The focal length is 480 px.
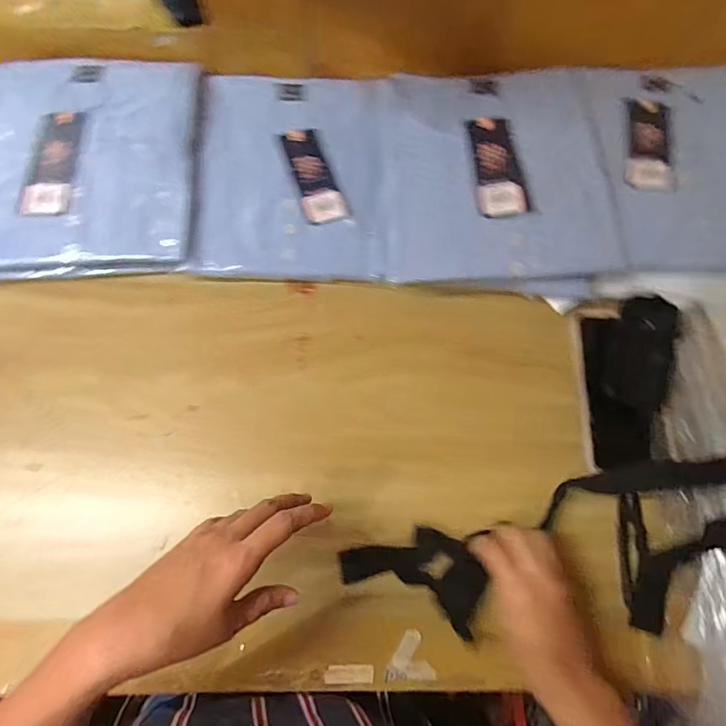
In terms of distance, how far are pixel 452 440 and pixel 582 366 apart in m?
0.146

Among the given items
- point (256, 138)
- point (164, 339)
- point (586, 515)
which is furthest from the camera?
point (256, 138)

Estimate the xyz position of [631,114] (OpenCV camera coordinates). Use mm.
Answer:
(288, -266, 513)

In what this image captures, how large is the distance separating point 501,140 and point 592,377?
25.2cm

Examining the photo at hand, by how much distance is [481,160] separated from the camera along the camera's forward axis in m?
0.475

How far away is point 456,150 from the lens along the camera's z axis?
0.477 m

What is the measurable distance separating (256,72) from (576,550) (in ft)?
1.943

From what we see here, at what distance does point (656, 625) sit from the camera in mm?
377

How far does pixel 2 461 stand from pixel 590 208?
0.575 m

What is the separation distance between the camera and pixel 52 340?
450 millimetres

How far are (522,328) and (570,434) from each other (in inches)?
4.18

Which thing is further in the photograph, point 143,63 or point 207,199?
point 143,63

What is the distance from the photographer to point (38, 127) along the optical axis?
0.475 metres

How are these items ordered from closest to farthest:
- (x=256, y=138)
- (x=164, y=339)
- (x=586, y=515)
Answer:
(x=586, y=515) < (x=164, y=339) < (x=256, y=138)

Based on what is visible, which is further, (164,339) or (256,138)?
(256,138)

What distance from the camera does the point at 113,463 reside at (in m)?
0.413

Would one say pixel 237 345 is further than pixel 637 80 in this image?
No

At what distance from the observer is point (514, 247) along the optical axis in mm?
447

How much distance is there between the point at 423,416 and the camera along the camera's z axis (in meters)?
0.428

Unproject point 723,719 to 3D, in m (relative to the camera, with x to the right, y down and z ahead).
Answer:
(0.265, 0.262, 0.351)

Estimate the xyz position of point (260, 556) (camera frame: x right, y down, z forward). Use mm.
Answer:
(-61, 115, 285)

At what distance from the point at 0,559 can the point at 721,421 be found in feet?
1.969

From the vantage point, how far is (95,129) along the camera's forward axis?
48.2 cm
